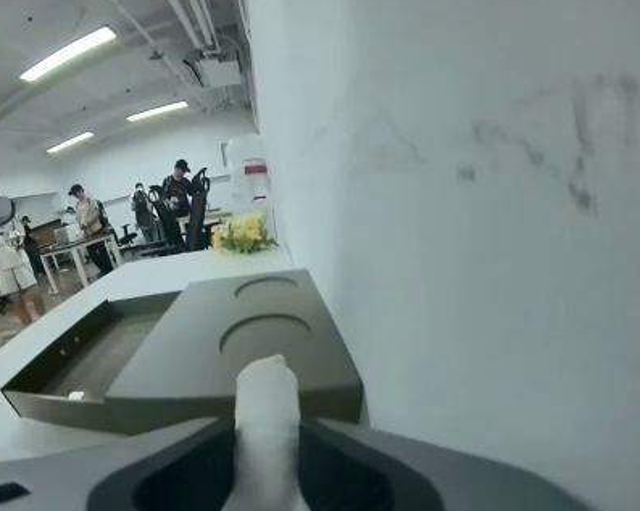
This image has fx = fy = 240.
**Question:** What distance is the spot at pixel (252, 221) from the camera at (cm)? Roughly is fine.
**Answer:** About 68 centimetres from the camera.

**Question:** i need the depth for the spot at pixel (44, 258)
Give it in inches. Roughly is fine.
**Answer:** Around 90 inches.

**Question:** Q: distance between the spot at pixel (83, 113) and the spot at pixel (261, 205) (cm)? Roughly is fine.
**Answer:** I'd say 505 centimetres.

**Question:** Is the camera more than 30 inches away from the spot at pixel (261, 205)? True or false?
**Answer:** true

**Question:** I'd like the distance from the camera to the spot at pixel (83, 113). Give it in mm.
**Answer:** That's 3105 millimetres.

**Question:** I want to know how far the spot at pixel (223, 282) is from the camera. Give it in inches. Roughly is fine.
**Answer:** Around 12 inches.

